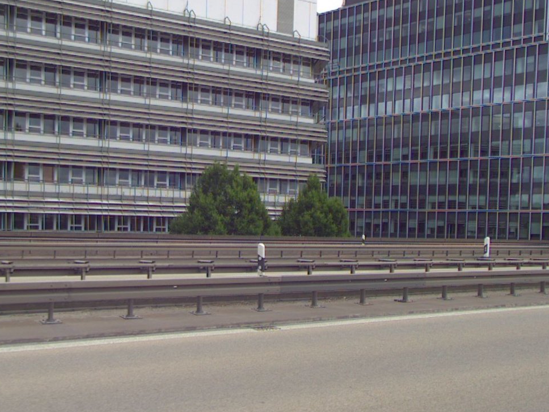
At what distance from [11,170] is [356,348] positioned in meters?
45.8

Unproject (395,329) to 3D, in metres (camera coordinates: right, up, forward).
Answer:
(1.84, -1.86, 9.09)

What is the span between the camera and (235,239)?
27.3 meters

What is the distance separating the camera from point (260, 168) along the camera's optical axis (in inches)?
2321

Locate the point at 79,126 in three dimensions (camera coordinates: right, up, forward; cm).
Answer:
(-1799, 710, 4973)

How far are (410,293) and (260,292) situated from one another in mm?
4034

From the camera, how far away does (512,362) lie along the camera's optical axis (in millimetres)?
7129

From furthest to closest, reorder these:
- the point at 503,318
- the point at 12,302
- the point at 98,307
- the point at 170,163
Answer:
the point at 170,163
the point at 503,318
the point at 98,307
the point at 12,302

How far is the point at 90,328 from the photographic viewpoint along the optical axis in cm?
769

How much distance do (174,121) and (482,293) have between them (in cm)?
4286

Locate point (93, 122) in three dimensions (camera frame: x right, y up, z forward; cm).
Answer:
(-1684, 758, 5057)

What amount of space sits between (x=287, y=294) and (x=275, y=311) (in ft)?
6.32

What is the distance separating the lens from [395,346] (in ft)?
25.5

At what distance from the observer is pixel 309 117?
64415mm

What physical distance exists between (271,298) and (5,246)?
49.4 ft

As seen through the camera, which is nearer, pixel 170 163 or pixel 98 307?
pixel 98 307

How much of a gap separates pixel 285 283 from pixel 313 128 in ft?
176

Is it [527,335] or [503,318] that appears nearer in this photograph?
[527,335]

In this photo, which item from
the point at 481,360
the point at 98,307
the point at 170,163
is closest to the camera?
the point at 481,360

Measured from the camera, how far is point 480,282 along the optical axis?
1593cm

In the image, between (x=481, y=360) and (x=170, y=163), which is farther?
(x=170, y=163)

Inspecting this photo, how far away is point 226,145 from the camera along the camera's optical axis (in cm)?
5827

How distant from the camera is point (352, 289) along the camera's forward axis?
42.6 ft
